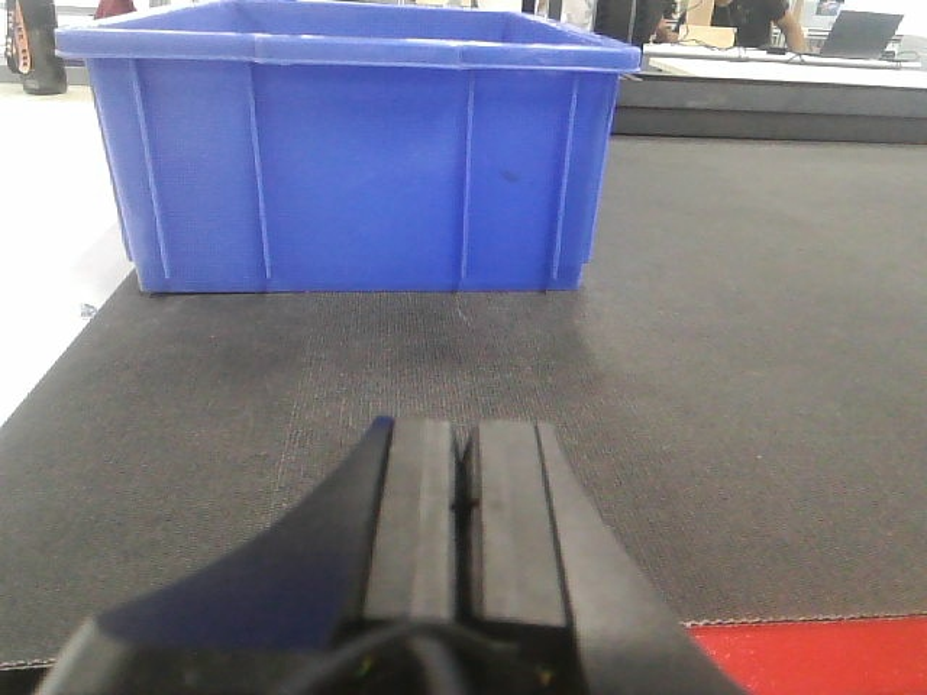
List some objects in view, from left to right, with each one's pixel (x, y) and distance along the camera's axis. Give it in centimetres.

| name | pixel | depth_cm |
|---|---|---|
| black bottle | [31, 23] | 99.3 |
| blue plastic bin | [252, 145] | 44.2 |

